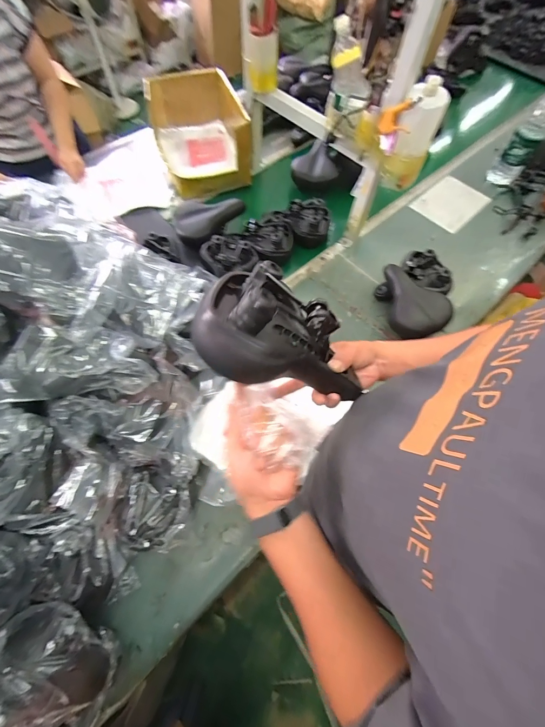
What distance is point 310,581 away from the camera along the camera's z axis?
0.347 metres

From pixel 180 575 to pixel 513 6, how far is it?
3.037 m

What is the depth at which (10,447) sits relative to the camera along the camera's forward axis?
0.529 metres

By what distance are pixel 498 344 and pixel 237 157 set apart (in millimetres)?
1143

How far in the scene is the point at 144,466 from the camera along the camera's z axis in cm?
68.8

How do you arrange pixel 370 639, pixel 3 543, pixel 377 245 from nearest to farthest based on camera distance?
pixel 370 639 → pixel 3 543 → pixel 377 245

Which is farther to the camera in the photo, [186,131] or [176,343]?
[186,131]

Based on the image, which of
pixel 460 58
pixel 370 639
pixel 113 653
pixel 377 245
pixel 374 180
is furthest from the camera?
pixel 460 58

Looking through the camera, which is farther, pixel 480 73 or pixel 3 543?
pixel 480 73

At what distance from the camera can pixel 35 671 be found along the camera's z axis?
1.554ft

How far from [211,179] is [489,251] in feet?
3.384

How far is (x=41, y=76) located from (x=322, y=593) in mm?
1611

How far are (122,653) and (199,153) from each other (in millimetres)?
1546

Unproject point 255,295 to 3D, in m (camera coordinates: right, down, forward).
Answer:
(-0.018, -0.073, 0.335)

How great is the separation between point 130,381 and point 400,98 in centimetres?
90.3

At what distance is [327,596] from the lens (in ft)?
1.109

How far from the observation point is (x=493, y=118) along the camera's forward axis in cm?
179.5

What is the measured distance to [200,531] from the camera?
2.307 ft

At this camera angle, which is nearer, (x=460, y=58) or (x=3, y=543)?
(x=3, y=543)

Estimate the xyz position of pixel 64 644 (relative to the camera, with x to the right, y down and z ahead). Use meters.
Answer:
(-0.333, 0.449, 0.497)

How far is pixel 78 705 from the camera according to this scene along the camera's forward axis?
517mm

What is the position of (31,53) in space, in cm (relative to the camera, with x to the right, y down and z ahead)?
(-76.3, -98.2, 98.4)

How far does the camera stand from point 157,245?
0.948 metres
